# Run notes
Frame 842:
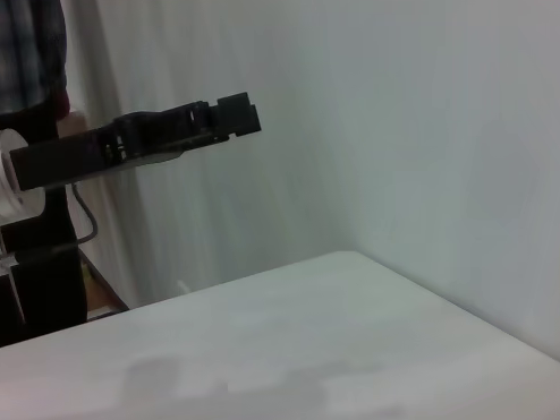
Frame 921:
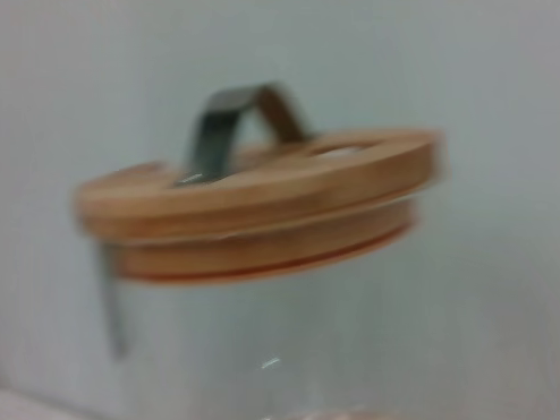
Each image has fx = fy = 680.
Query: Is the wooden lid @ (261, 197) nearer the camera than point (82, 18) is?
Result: yes
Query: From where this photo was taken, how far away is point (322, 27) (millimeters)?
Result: 447
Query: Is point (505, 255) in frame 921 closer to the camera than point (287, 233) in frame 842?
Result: yes
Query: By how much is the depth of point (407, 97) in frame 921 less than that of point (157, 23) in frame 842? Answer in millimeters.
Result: 835
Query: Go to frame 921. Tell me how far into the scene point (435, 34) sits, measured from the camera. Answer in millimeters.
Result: 399
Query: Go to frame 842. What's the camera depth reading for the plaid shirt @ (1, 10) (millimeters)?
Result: 1424
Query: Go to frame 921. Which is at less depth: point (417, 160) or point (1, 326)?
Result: point (417, 160)
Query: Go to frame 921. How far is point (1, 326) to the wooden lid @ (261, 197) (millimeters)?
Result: 695
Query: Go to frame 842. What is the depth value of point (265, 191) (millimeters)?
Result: 1036
